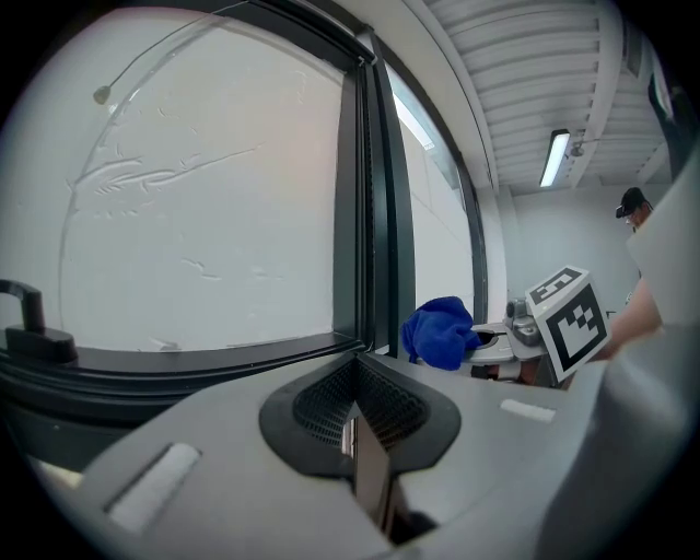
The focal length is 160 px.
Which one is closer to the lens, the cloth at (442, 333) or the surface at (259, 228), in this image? The cloth at (442, 333)
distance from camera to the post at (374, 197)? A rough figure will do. ~240 mm
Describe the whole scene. A wrist or hand-held camera looks past a grey gripper with black, mesh-textured fingers towards a dark-framed window with whitish panes. To the right, a second device carrying a cube with black-and-white markers is next to a bunched blue cloth. A person in a dark cap is partly visible in the white room behind, under a ribbed ceiling with a long light.
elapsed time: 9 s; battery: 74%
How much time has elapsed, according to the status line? 9 seconds
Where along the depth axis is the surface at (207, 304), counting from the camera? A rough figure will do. ~153 mm
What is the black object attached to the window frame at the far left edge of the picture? It is a window handle.
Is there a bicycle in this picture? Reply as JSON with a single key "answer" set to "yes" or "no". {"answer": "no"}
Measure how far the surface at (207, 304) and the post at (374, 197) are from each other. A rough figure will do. ~269 mm
